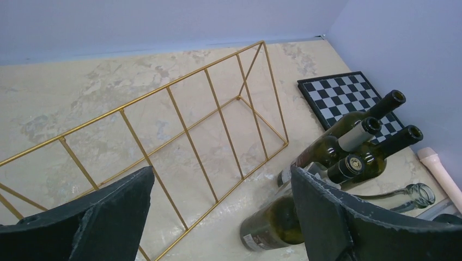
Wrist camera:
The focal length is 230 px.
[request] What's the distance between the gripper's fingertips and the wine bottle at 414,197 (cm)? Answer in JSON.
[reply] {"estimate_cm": 29.1}
